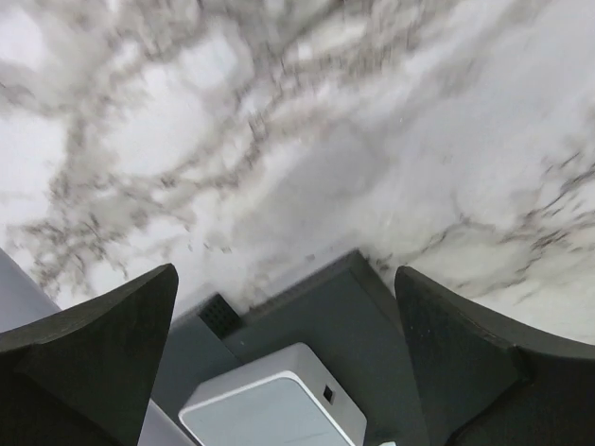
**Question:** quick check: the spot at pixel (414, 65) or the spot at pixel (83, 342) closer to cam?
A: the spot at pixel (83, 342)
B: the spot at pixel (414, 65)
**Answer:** A

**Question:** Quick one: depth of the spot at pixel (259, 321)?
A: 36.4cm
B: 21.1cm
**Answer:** B

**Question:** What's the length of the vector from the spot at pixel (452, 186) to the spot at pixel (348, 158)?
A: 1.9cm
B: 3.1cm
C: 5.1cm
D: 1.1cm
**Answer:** C

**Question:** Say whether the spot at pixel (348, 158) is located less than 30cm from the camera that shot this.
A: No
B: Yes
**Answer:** B

